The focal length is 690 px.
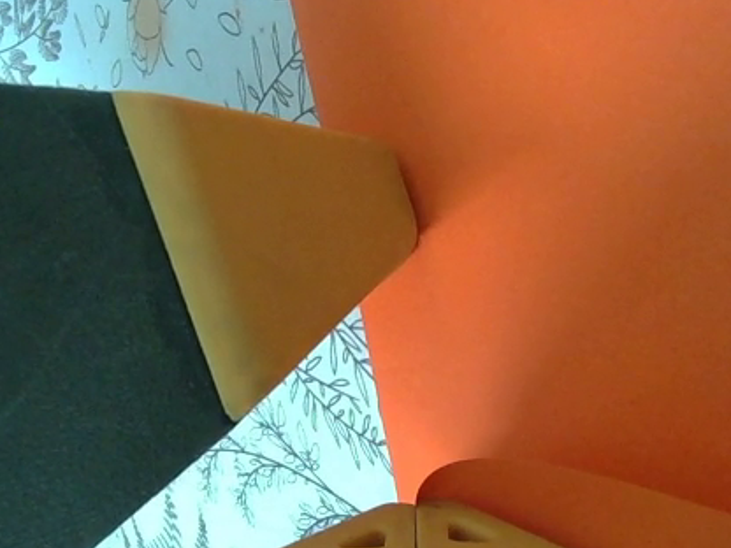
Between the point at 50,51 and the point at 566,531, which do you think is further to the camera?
the point at 50,51

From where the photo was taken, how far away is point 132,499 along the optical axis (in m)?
0.070

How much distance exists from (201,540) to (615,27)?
0.594 feet

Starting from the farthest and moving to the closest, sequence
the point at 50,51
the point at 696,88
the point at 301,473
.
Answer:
the point at 50,51, the point at 301,473, the point at 696,88

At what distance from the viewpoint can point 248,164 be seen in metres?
0.075

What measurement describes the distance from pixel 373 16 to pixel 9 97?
4.9 centimetres

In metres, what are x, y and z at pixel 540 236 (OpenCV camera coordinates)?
(0.021, -0.005, 0.082)

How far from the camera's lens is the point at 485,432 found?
0.317ft

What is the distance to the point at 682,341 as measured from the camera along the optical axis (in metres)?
0.071

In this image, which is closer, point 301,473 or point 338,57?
point 338,57

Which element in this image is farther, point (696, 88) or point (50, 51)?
point (50, 51)

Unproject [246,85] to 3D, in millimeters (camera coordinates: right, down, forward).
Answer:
(-21, -34, 126)

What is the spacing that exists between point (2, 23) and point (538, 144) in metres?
0.210

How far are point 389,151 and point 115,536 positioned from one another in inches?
9.26

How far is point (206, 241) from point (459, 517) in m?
0.045

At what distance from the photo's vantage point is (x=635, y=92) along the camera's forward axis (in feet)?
0.228

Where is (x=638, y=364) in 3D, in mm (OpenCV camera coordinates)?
(31, 10, 76)

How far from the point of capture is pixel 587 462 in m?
0.084

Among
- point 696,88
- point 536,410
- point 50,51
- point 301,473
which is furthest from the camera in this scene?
point 50,51

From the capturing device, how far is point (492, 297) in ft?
0.296

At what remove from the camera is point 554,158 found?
0.258ft

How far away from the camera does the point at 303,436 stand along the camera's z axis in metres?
0.140

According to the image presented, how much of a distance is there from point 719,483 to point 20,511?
71 mm
